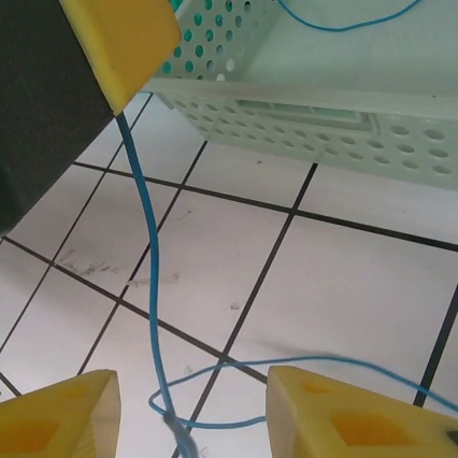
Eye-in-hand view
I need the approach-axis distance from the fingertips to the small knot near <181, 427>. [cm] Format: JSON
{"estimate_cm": 9.8}

